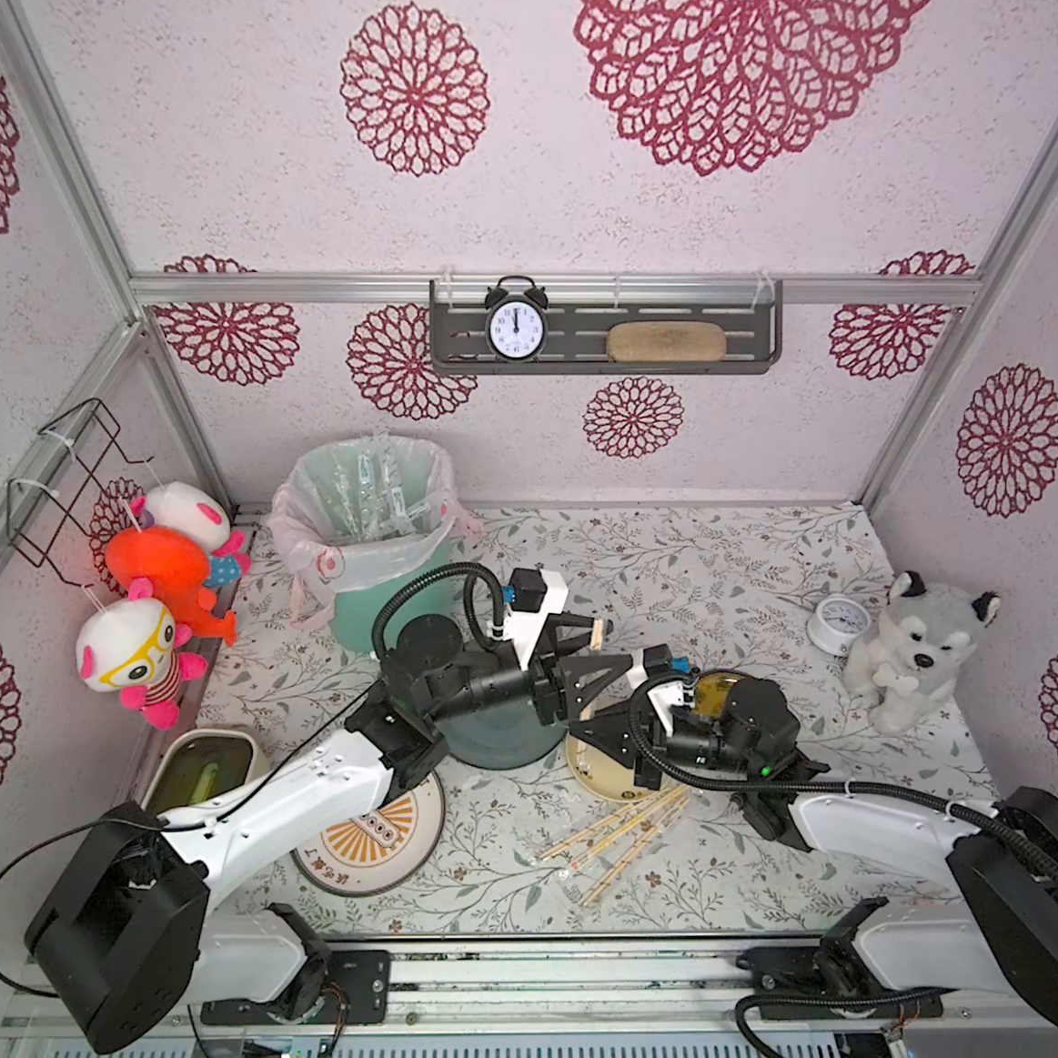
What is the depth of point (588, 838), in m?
0.864
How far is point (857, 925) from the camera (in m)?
0.658
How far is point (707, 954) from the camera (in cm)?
79.0
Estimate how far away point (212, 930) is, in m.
0.533
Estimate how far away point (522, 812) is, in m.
0.887
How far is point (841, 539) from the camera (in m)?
1.197
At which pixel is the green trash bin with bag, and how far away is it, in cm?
(354, 508), 94.4 cm
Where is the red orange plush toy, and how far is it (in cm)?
(192, 600), 98.2 cm
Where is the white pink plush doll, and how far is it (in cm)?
(227, 550), 103.0 cm
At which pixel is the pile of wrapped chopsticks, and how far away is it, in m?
(588, 857), 0.845 m
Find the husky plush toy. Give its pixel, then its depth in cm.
(909, 663), 85.6 cm
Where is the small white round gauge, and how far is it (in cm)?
(837, 621), 103.1 cm
